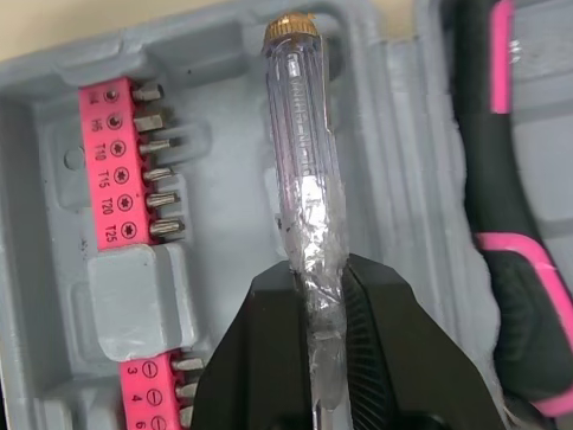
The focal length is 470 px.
deeper object, the spot at (x=352, y=106) vs the tester seen at (x=300, y=156): The spot at (x=352, y=106)
measured depth of the spot at (x=84, y=358): 14.3 cm
the pliers seen at (x=513, y=239) camera distance: 11.1 cm
depth at the spot at (x=542, y=320): 11.0 cm
estimated depth of the spot at (x=188, y=81): 13.4 cm
